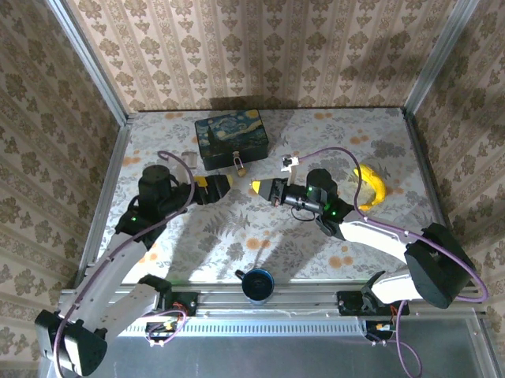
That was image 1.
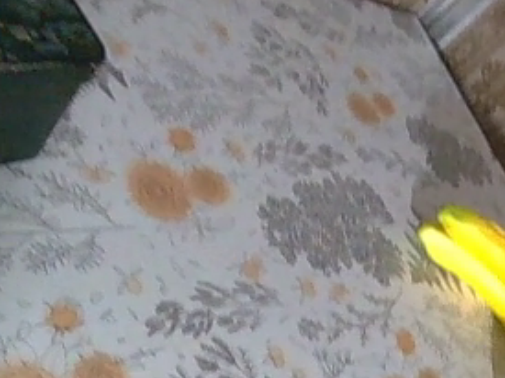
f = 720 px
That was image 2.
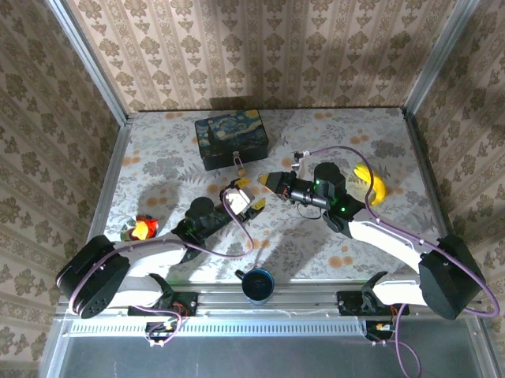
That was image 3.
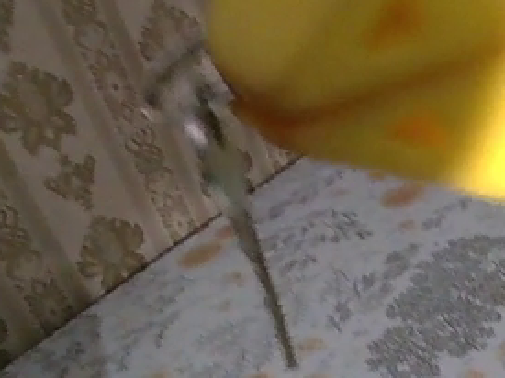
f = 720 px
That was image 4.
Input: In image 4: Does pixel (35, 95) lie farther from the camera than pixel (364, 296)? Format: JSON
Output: {"result": true}
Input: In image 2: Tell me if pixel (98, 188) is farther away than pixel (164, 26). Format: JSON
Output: {"result": false}
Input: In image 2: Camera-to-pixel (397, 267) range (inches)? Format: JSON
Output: {"result_in": 22.7}
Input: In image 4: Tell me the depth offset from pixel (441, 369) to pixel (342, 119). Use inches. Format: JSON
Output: {"result_in": -12.7}
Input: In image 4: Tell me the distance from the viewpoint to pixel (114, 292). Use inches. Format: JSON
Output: {"result_in": 24.6}
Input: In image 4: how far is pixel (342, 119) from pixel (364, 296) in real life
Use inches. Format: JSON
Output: {"result_in": 17.0}
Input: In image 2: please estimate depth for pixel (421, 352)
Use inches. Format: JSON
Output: {"result_in": 20.9}
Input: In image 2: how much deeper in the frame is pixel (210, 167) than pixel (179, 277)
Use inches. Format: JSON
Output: {"result_in": 3.0}
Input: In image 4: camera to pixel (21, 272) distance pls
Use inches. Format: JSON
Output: {"result_in": 23.5}
